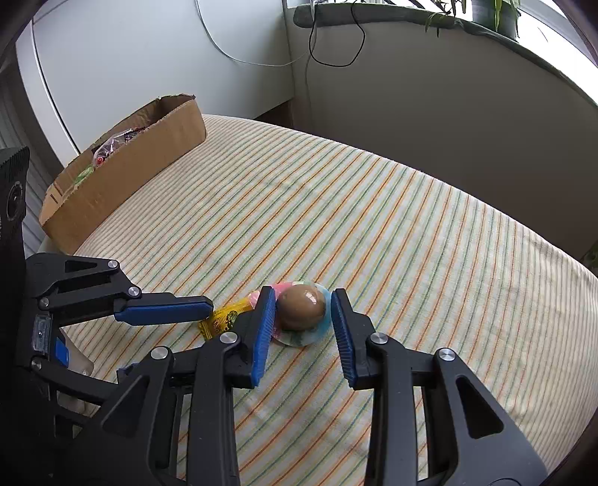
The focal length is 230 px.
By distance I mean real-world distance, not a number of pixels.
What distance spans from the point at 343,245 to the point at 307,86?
2.066 ft

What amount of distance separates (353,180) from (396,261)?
8.4 centimetres

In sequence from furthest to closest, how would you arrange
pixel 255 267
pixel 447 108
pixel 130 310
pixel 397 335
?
pixel 447 108
pixel 255 267
pixel 397 335
pixel 130 310

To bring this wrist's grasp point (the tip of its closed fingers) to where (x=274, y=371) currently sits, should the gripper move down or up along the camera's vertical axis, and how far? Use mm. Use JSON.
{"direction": "down", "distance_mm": 38}

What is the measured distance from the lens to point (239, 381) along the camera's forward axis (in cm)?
6.5

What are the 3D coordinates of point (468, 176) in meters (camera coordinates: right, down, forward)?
(0.434, -0.155, 0.468)

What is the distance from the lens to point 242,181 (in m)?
0.208

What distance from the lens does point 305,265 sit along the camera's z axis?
151mm

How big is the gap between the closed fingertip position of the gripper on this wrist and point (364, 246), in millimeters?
58

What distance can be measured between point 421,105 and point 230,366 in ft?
1.971

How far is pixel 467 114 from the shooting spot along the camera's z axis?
367 millimetres

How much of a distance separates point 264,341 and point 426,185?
18.5cm

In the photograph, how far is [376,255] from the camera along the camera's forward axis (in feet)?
0.491

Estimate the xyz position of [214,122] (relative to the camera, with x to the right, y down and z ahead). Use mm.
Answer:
(-133, -177, 309)

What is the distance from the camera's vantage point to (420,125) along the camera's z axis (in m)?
0.470

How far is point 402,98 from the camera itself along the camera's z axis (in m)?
0.451

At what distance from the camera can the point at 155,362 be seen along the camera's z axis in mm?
59

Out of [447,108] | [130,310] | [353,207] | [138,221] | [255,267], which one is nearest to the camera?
[130,310]

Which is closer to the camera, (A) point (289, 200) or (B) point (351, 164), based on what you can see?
(A) point (289, 200)

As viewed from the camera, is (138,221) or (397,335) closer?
(397,335)

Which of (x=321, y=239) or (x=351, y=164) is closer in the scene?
(x=321, y=239)

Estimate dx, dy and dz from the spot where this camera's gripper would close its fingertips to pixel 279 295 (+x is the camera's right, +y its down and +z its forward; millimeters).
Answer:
(-13, -3, -2)

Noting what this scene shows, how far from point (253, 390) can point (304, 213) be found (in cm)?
12.9

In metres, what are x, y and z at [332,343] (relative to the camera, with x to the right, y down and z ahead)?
(0.018, 0.060, 0.119)

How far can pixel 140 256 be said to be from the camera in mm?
169

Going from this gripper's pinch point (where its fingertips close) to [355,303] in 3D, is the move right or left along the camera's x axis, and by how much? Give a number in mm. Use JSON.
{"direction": "right", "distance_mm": 32}

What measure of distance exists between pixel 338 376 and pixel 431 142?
579 mm
